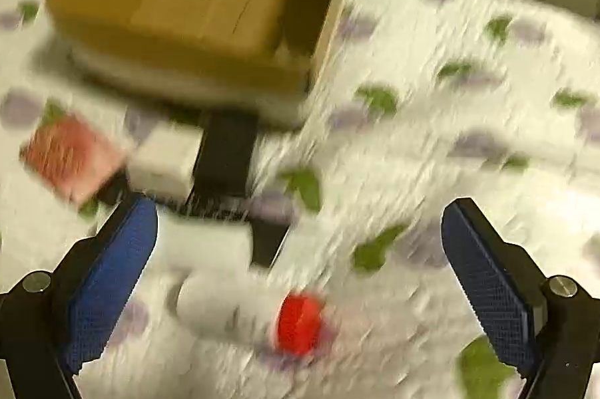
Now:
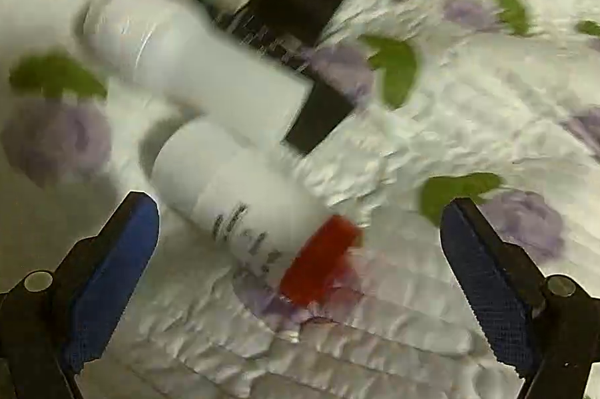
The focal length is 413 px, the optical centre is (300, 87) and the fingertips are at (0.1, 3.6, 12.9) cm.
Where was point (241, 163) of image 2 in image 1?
[228, 287]
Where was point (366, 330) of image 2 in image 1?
[345, 351]
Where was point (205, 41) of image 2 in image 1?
[175, 229]
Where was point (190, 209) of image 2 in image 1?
[206, 323]
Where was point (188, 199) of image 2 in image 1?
[203, 318]
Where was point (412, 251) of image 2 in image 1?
[358, 294]
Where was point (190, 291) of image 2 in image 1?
[234, 377]
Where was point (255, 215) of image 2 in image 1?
[246, 308]
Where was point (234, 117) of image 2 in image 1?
[212, 265]
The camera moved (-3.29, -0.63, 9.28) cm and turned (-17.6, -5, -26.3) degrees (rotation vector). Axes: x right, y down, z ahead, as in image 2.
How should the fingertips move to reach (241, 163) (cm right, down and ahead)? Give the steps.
In image 1: (228, 287)
Lens distortion: too large to triangulate
Depth ≈ 14.1 cm
Right of the camera = (x - centre x) · depth / focal length = (241 - 300) · 14.1 / 413 = -2.0 cm
Down from the camera = (y - centre y) · depth / focal length = (163 - 87) · 14.1 / 413 = 2.6 cm
From the fingertips = (right, down, depth) - fingertips = (-2.0, 2.6, 14.1) - (0.1, 3.6, 12.9) = (-2.1, -1.0, 1.2) cm
Would closing now pinch that exact spot? maybe
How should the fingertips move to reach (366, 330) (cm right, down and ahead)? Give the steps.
In image 1: (345, 351)
Lens distortion: too large to triangulate
Depth ≈ 12.6 cm
Right of the camera ≈ 2.3 cm
Down from the camera ≈ 8.6 cm
From the fingertips = (right, down, depth) - fingertips = (2.3, 8.6, 12.6) - (0.1, 3.6, 12.9) = (2.2, 5.0, -0.3) cm
Would closing now pinch that exact spot? no
